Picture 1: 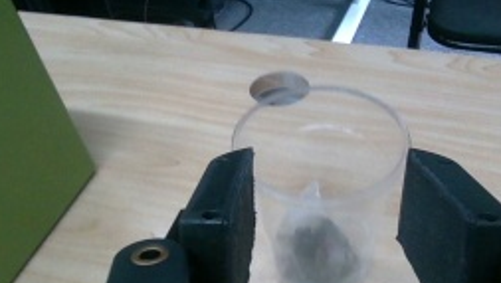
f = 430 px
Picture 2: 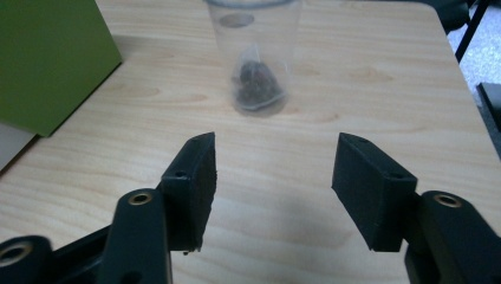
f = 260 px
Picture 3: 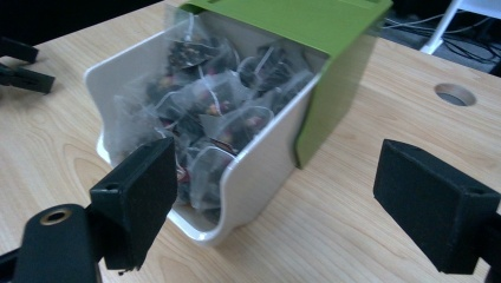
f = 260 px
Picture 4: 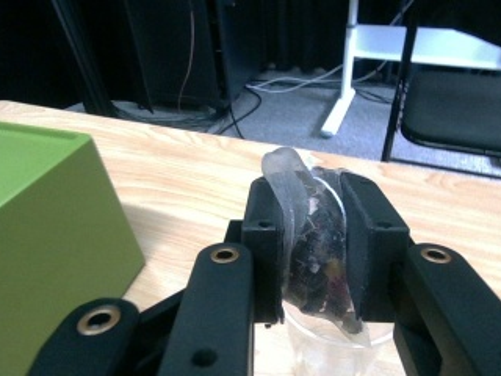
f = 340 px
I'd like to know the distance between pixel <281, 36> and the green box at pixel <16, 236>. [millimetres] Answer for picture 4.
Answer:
2114 mm
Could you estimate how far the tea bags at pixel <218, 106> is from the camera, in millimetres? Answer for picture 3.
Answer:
189 mm
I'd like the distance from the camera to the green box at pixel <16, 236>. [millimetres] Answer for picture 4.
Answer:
184 mm
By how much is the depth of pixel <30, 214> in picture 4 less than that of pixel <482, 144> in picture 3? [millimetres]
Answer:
97 mm
